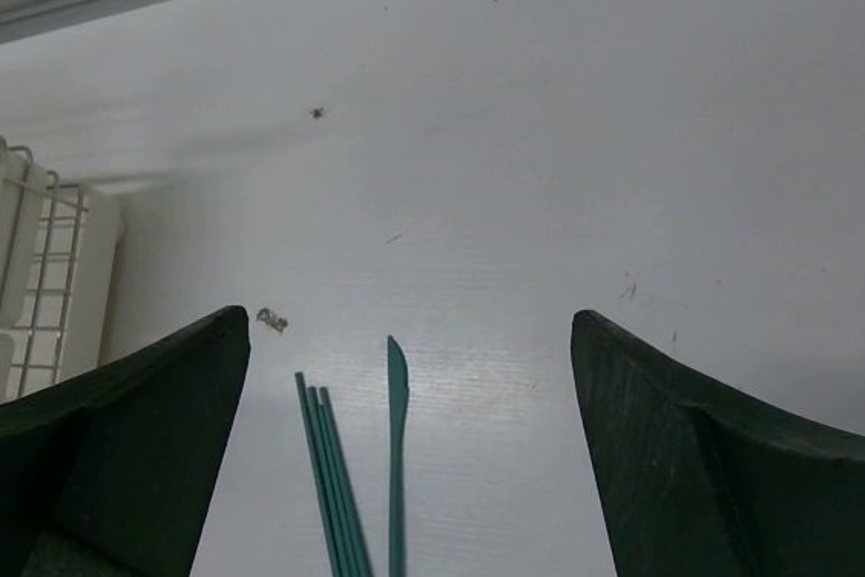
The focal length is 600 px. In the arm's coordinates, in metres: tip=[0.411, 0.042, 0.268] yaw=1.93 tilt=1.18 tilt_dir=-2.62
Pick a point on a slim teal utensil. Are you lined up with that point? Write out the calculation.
Slim teal utensil: at (397, 387)
Where the gripper would land if lowered vertically: (570, 379)
Offset right in the picture ≈ -0.115 m
Offset up in the picture ≈ -0.003 m
Picture right, in the arm's axes = (cos(yaw), sin(yaw)) = (cos(1.93), sin(1.93)) = (-0.352, 0.936)
Picture up, in the arm's axes = (-sin(yaw), cos(yaw)) = (-0.936, -0.352)
Move = offset right × picture right + offset up × picture up = -0.115 × (-0.352, 0.936) + (-0.003) × (-0.936, -0.352) = (0.043, -0.107) m
Target = tip + move = (0.411, 0.042) + (0.043, -0.107) = (0.454, -0.065) m
Length of the move = √(0.043² + (-0.107)²) = 0.115 m
Lined up (within 0.02 m)? 0.115 ≥ 0.02, so no
